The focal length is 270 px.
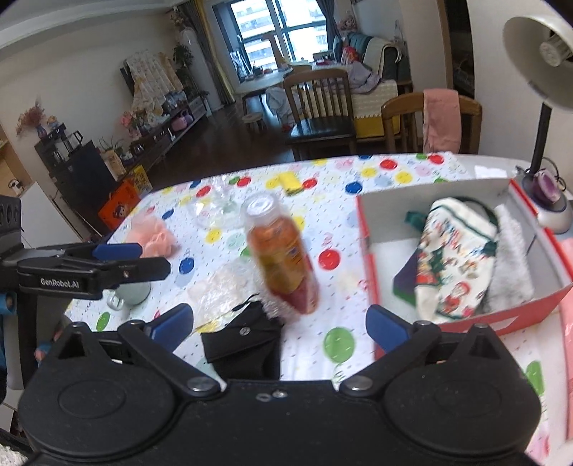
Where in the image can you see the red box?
(477, 326)

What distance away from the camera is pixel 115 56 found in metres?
2.290

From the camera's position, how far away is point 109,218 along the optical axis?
6.821ft

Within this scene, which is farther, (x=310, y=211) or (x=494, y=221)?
(x=310, y=211)

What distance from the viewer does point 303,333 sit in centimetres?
35.4

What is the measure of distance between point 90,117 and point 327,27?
3735mm

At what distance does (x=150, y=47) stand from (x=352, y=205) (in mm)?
4256

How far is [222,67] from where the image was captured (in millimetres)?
3894

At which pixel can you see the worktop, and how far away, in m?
(344, 272), 0.408 m

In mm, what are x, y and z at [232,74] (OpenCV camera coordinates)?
(-880, -3043, 4059)

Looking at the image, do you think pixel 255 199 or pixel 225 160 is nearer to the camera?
pixel 255 199

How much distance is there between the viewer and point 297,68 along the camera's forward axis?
3.433 metres

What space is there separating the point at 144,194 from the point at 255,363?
2.700 m

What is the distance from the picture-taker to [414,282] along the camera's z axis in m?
0.323

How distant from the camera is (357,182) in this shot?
1.817 feet

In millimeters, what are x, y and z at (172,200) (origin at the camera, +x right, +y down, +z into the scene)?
(-323, -129, 741)

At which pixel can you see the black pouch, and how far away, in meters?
[247,341], 0.336 meters

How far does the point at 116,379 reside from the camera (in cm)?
5.4

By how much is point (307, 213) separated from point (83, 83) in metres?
3.161

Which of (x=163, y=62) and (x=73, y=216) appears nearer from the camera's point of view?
(x=73, y=216)
